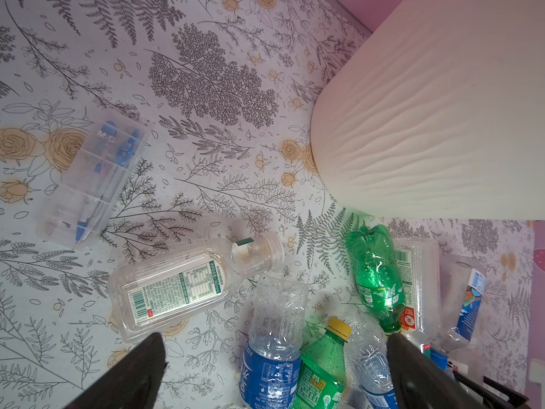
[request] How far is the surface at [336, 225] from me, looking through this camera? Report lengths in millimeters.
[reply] 347 millimeters
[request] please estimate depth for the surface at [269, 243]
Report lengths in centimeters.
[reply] 25.3 centimeters
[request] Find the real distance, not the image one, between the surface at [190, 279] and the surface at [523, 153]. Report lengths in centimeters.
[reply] 25.7 centimeters
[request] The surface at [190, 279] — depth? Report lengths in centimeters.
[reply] 20.4 centimeters
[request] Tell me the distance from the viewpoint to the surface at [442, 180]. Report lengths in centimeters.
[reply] 19.4 centimeters
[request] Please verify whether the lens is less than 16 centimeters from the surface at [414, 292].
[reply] Nope
